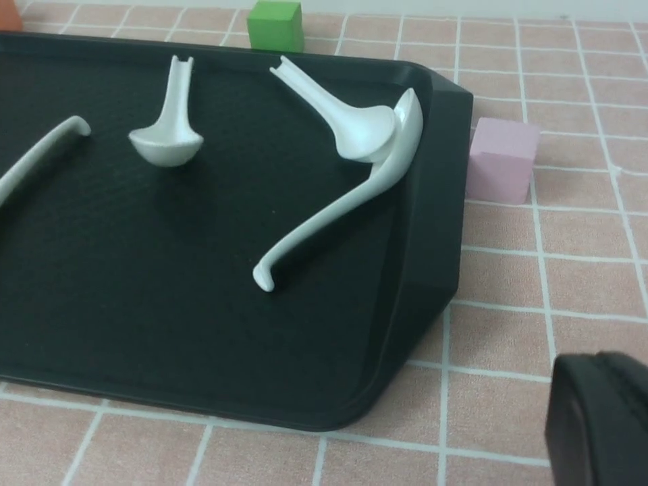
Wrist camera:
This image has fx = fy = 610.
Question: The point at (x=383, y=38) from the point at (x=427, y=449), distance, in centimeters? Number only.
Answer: 34.4

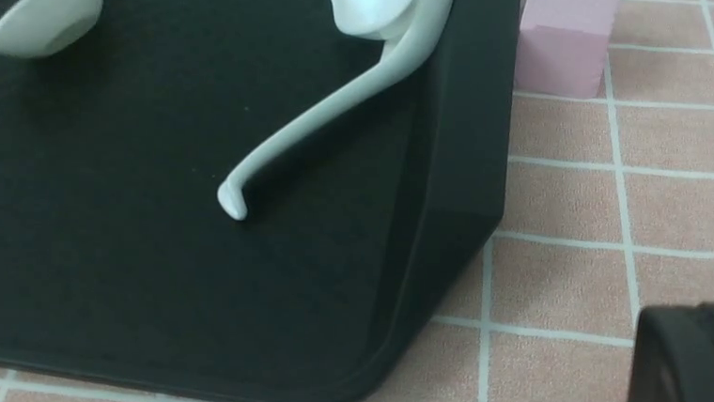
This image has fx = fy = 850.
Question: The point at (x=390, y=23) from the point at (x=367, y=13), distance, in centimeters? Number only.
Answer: 1.3

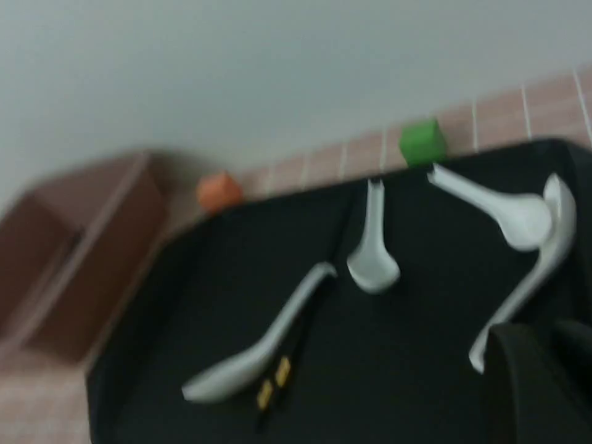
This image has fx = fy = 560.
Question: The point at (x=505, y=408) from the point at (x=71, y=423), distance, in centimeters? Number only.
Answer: 45.9

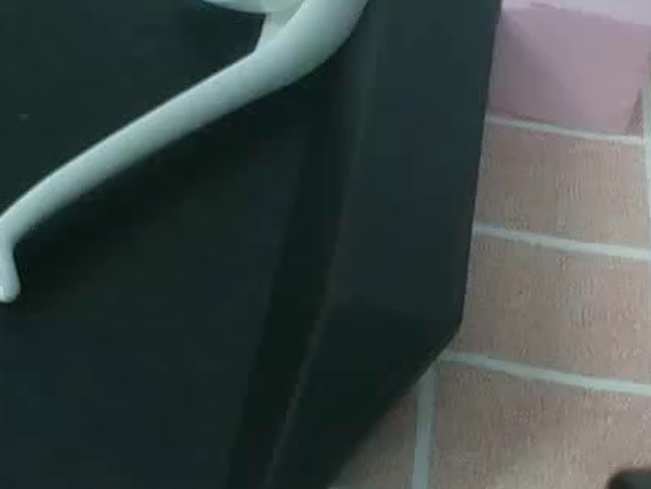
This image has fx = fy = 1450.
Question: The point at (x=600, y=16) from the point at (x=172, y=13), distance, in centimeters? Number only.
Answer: 10.3

